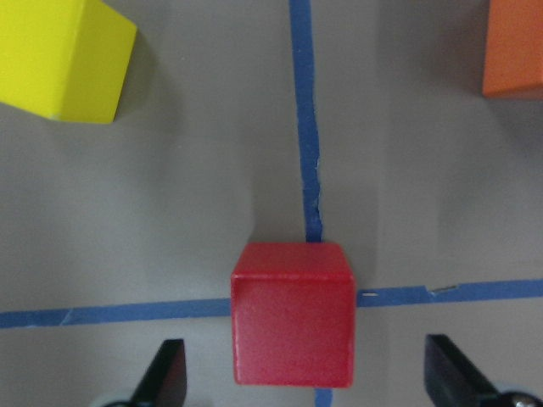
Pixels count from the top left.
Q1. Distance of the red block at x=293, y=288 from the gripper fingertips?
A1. About 2.4 cm straight-line.

